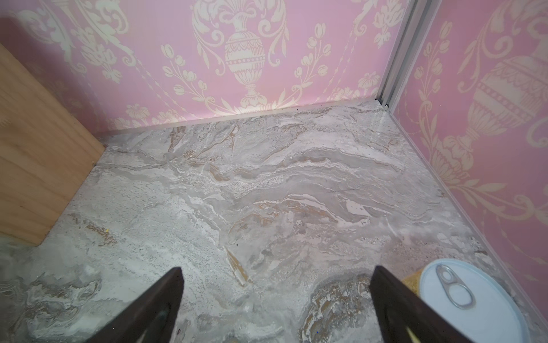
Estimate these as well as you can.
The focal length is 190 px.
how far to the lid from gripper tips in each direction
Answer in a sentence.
The fingertips need to go 174 millimetres to the right, 85 millimetres down and 27 millimetres forward.
